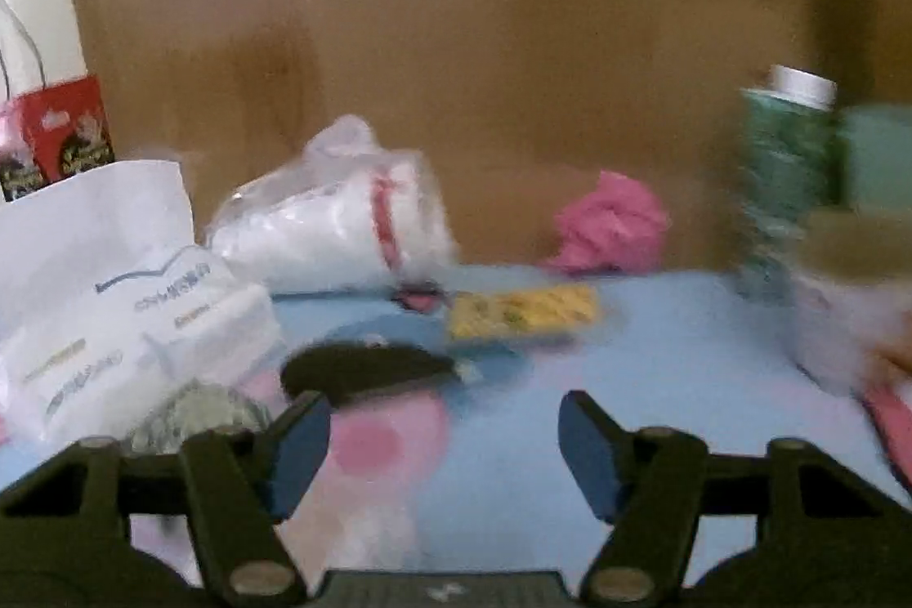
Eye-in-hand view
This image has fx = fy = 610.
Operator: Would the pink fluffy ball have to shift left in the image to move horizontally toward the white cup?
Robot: no
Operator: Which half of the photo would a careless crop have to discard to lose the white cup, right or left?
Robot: right
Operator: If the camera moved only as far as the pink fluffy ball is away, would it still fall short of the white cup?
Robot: no
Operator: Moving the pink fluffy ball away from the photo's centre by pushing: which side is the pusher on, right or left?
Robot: left
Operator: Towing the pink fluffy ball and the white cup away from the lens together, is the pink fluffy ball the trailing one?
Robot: no
